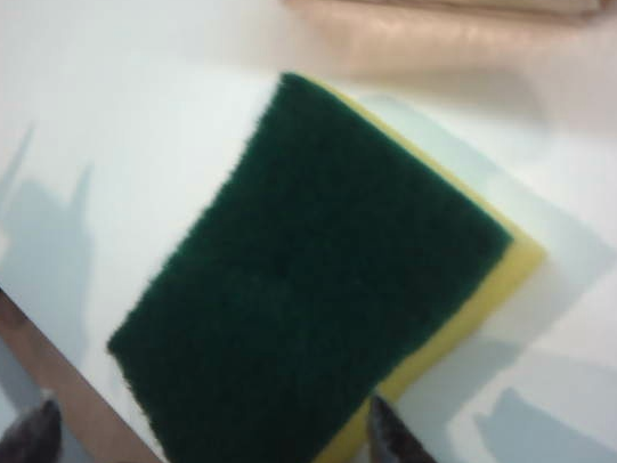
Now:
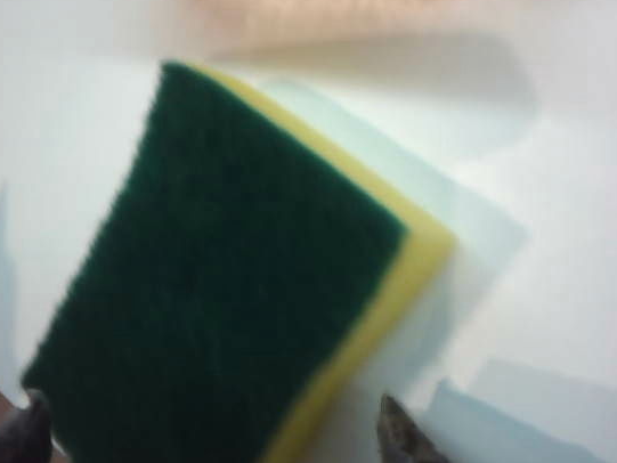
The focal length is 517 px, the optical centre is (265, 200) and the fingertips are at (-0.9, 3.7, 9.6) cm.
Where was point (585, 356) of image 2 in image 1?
out of view
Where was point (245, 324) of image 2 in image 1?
[338, 313]
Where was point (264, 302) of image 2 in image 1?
[359, 295]
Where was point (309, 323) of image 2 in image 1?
[401, 317]
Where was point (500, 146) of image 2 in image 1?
[597, 173]
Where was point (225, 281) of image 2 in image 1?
[323, 272]
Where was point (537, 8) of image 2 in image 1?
out of view
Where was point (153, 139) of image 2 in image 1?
[263, 139]
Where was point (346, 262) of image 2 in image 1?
[446, 264]
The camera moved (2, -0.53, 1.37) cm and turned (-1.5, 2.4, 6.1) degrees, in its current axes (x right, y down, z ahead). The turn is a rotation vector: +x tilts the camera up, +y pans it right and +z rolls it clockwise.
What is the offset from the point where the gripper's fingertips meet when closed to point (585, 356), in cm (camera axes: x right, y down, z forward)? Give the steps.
Match in image 1: out of view, so can't triangulate
Estimated depth ≈ 9.2 cm
Right of the camera = (x - centre x) · depth / focal length = (585 - 265) · 9.2 / 517 = 5.7 cm
Down from the camera = (y - centre y) · depth / focal length = (356 - 200) · 9.2 / 517 = 2.8 cm
Offset = (right, down, depth) - fingertips = (5.7, 2.8, 9.2) - (-0.9, 3.7, 9.6) = (6.6, -0.9, -0.4) cm
Between the fingers? no
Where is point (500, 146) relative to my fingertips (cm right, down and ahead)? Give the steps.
Match in image 1: (597, 173)
Lens distortion: small
Corrected for the turn = (597, 173) rotated by (1.5, -2.4, -6.1) degrees = (563, 127)
Disparity in x = 563 - 500 = 63 px
Pixels from centre = 563 - 265 = 298 px
Depth = (focal length · move right - pixels from centre · move ahead) / disparity = (517 · 2 - 298 · 1.37) / 63 = (1034 - 408.26) / 63 = 625.74 / 63 = 9.9 cm
Right of the camera = (x - centre x) · depth / focal length = (500 - 265) · 9.9 / 517 = 4.5 cm
Down from the camera = (y - centre y) · depth / focal length = (146 - 200) · 9.9 / 517 = -1.0 cm
Offset = (right, down, depth) - fingertips = (4.5, -1.0, 9.9) - (-0.9, 3.7, 9.6) = (5.4, -4.7, 0.3) cm
Between the fingers? no
